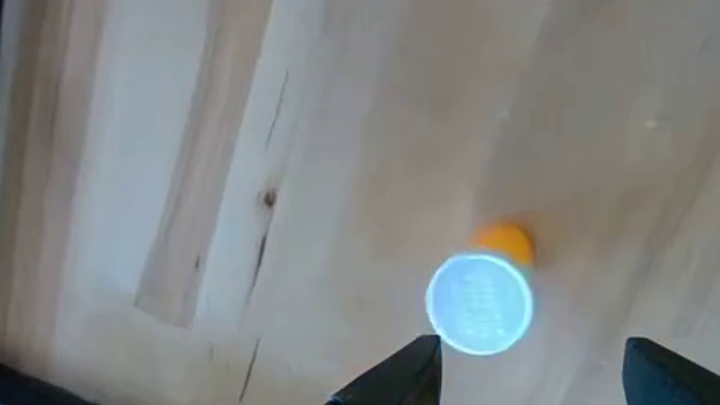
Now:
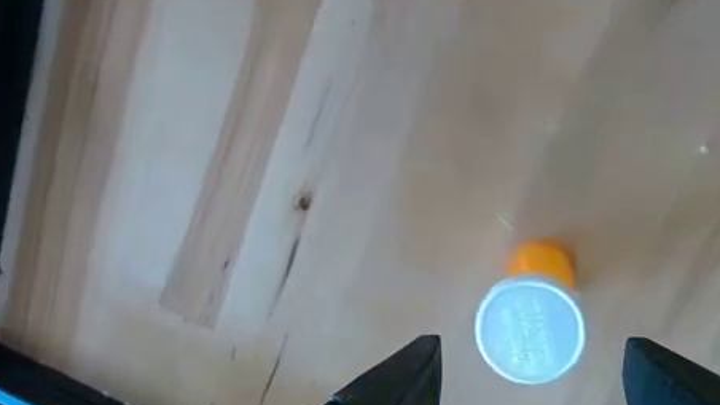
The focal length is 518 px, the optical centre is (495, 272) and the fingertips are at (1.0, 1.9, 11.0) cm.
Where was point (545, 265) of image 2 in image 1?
[501, 244]
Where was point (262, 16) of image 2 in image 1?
[216, 15]
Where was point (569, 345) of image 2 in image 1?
[518, 315]
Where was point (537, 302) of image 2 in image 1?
[485, 275]
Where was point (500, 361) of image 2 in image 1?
[452, 332]
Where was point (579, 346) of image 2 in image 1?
[526, 316]
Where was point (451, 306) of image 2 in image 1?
[414, 291]
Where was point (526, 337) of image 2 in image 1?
[476, 309]
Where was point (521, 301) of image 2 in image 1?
[469, 275]
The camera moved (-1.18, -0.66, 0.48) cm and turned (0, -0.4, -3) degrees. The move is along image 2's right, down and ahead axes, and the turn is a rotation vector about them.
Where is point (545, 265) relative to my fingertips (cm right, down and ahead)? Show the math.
Match in image 1: (501, 244)
Lens distortion: small
Corrected for the turn = (501, 244) rotated by (0, 0.4, 3) degrees = (506, 244)
Shift in x = 506 - 545 = -39 px
Pixels from centre = 506 - 495 = 11 px
Depth = (focal length × move right - pixels from centre × move ahead) / shift = (518 × (-1.18) - 11 × 0.48) / (-39) = (-611.24 - 5.28) / (-39) = -616.52 / (-39) = 15.8 cm
Right of the camera = (x - centre x) × depth / focal length = (545 - 495) × 15.8 / 518 = 1.5 cm
Down from the camera = (y - centre y) × depth / focal length = (265 - 272) × 15.8 / 518 = -0.2 cm
From the fingertips = (right, down, depth) - fingertips = (1.5, -0.2, 15.8) - (1.0, 1.9, 11.0) = (0.5, -2.1, 4.8) cm
Is that point where the fingertips would close? no
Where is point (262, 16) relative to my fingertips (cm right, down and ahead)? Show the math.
Match in image 1: (216, 15)
Lens distortion: small
Corrected for the turn = (216, 15) rotated by (0, 0.4, 3) degrees = (234, 2)
Shift in x = 234 - 262 = -28 px
Pixels from centre = 234 - 495 = -261 px
Depth = (focal length × move right - pixels from centre × move ahead) / shift = (518 × (-1.18) - (-261) × 0.48) / (-28) = (-611.24 - (-125.28)) / (-28) = -485.96 / (-28) = 17.4 cm
Right of the camera = (x - centre x) × depth / focal length = (262 - 495) × 17.4 / 518 = -7.8 cm
Down from the camera = (y - centre y) × depth / focal length = (16 - 272) × 17.4 / 518 = -8.6 cm
From the fingertips = (right, down, depth) - fingertips = (-7.8, -8.6, 17.4) - (1.0, 1.9, 11.0) = (-8.8, -10.5, 6.4) cm
Is that point where the fingertips would close? no
